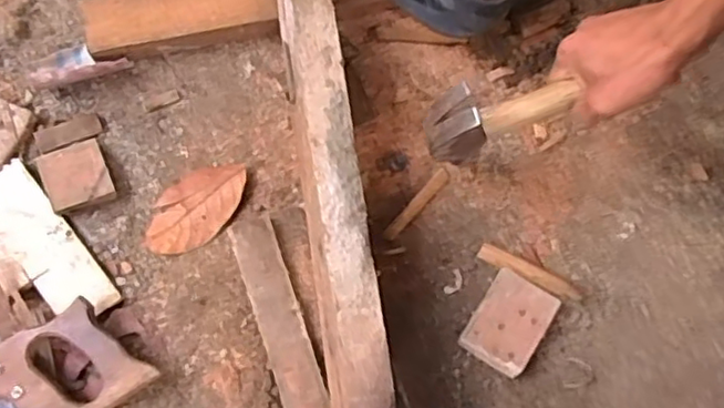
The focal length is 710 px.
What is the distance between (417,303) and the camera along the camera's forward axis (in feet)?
2.150

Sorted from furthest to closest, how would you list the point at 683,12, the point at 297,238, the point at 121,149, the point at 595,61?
the point at 121,149 → the point at 297,238 → the point at 595,61 → the point at 683,12

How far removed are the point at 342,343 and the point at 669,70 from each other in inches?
11.87

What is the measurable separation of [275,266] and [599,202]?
318 mm

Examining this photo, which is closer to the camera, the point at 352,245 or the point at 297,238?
the point at 352,245

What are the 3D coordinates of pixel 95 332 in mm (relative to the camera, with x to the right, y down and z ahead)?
(-227, 109, 581)

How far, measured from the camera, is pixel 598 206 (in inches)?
27.46

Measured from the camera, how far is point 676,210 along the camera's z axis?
0.705m

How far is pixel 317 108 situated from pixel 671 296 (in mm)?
365

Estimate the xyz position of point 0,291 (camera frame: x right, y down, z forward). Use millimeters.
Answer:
(-322, 78, 599)

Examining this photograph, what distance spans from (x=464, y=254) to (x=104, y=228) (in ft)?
1.126

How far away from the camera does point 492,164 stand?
0.705 m

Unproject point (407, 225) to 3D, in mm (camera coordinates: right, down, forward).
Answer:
(41, 20, 671)

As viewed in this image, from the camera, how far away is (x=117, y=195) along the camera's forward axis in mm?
670

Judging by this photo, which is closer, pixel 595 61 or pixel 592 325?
pixel 595 61

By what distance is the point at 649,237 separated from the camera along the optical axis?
2.269ft

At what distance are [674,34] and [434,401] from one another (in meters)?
0.354

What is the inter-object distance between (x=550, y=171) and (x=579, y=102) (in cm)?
14.6

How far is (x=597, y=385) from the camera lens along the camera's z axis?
65.7 centimetres

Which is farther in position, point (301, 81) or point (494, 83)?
point (494, 83)

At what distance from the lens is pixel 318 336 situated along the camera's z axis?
596 millimetres

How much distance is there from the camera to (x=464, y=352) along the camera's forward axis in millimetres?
648

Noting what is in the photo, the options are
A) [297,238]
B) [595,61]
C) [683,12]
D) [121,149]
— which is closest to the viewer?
[683,12]
